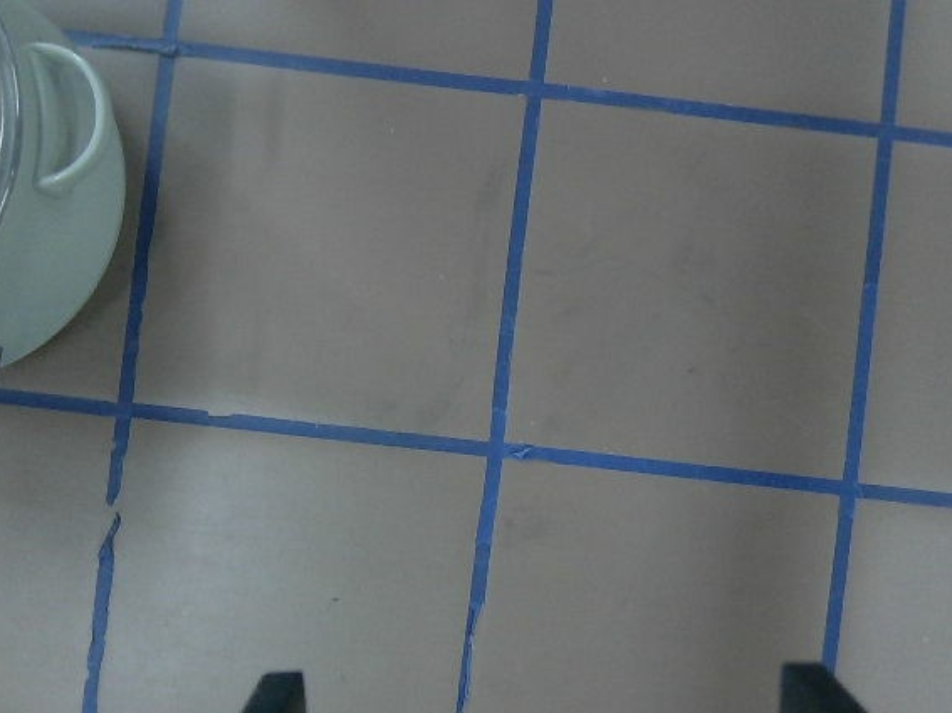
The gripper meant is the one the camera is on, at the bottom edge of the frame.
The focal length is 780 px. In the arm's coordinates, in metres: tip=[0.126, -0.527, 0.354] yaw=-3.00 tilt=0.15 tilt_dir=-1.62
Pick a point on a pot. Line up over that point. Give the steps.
Pot: at (31, 151)
Going straight down, the gripper lands at: (489, 517)
Gap right in the picture ≈ -0.225 m
Gap up in the picture ≈ 0.198 m
Picture right, in the arm's axes = (cos(yaw), sin(yaw)) = (cos(-3.00), sin(-3.00)) = (-0.990, -0.141)
Picture up, in the arm's axes = (-sin(yaw), cos(yaw)) = (0.141, -0.990)
Move = gap right × picture right + gap up × picture up = -0.225 × (-0.990, -0.141) + 0.198 × (0.141, -0.990) = (0.251, -0.164) m
New position = tip + move = (0.126, -0.527) + (0.251, -0.164) = (0.377, -0.691) m
Length of the move = √(0.251² + (-0.164)²) = 0.300 m
Lined up already (within 0.02 m)? 0.300 ≥ 0.02, so no
